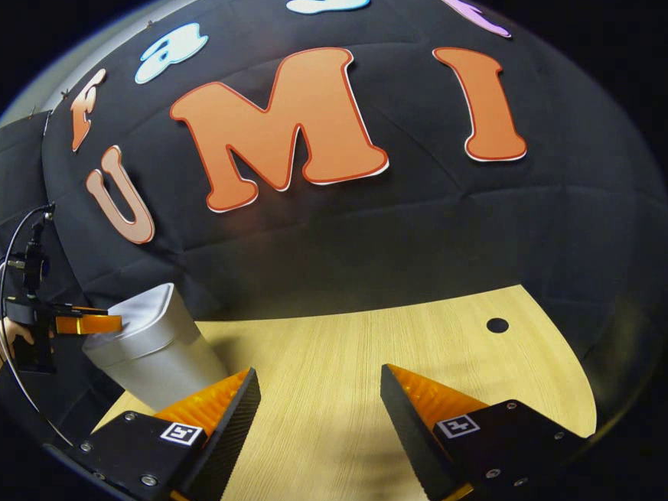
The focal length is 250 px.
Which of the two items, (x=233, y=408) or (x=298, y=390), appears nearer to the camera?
(x=233, y=408)

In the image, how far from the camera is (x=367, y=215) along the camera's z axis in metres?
0.492

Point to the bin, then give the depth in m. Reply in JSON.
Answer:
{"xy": [156, 348], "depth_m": 0.311}

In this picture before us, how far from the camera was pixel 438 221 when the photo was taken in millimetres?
485

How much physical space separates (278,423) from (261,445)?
0.069m

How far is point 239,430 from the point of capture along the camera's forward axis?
0.082 meters

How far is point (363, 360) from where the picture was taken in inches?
19.78

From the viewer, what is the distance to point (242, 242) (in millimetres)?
550

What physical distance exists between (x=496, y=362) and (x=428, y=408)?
0.471 metres

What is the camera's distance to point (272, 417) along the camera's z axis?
14.87 inches

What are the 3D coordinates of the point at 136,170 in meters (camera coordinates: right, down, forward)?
(-0.492, -0.246, 0.445)

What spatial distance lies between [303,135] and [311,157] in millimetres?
52

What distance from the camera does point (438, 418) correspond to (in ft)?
0.250

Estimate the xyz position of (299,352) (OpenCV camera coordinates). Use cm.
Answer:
(-8.2, 28.7, 55.9)

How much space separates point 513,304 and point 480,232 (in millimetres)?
263

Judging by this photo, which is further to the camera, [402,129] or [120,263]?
[120,263]

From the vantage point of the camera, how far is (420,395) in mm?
98

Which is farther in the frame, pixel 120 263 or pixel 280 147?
pixel 120 263
